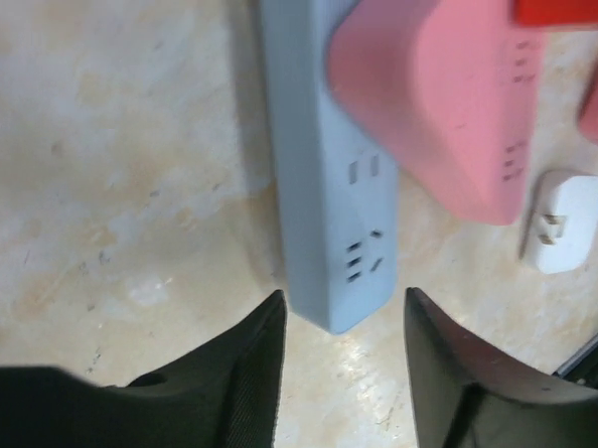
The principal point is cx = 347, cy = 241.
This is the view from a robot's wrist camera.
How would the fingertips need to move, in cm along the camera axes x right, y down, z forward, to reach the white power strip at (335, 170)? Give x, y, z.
(-0.4, -4.3, -0.1)

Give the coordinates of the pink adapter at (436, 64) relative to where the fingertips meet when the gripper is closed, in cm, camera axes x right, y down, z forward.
(2.6, -7.0, -2.4)

